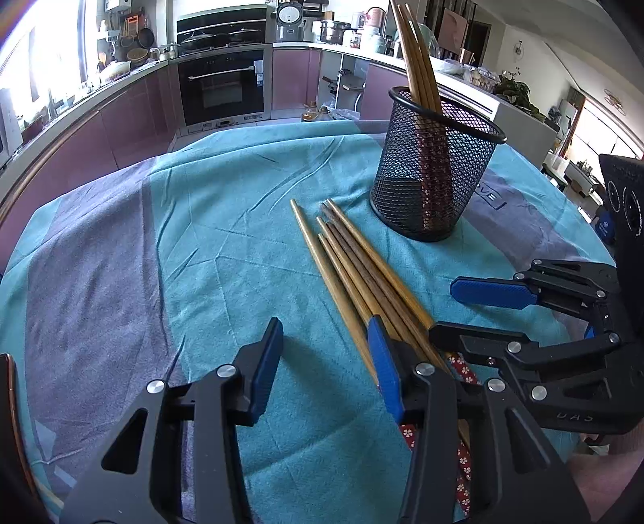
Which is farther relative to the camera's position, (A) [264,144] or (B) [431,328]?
(A) [264,144]

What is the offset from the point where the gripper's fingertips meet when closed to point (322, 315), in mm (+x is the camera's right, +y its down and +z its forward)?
(-1, -5, 1)

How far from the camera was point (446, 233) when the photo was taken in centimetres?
17.6

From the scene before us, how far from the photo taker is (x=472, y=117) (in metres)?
0.146

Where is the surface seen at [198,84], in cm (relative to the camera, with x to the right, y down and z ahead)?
(-105.1, -146.7, 148.7)

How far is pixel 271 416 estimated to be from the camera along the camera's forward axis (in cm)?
9.5

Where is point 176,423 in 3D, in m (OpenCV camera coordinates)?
(-0.049, 0.054, 0.058)

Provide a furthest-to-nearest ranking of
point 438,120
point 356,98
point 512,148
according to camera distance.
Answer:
point 356,98 → point 512,148 → point 438,120

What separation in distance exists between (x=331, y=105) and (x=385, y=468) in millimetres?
1936

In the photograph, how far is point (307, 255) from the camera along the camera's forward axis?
156mm

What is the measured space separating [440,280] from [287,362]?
0.361ft

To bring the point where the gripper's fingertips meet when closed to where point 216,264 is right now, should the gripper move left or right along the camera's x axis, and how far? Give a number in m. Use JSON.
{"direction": "left", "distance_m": 0.066}

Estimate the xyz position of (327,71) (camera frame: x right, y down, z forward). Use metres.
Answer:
(0.022, -1.445, 1.493)

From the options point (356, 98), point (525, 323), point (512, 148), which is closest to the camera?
point (525, 323)

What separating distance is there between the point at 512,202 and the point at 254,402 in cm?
32.8

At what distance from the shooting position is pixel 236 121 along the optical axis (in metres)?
1.914

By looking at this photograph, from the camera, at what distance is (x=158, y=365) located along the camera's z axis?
99mm

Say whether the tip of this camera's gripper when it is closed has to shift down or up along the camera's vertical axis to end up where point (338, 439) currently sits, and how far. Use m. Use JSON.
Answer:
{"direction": "down", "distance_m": 0.046}

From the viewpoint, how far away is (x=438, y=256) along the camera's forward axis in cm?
16.7

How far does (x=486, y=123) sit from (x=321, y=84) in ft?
6.550

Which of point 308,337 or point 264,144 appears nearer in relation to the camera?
point 308,337

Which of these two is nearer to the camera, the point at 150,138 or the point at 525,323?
the point at 525,323

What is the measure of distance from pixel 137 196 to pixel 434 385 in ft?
0.777

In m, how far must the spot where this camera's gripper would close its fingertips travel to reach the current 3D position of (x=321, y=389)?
0.036

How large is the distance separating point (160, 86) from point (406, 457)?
7.286 ft

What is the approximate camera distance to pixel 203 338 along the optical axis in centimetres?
11.4

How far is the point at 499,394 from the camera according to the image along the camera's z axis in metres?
0.056
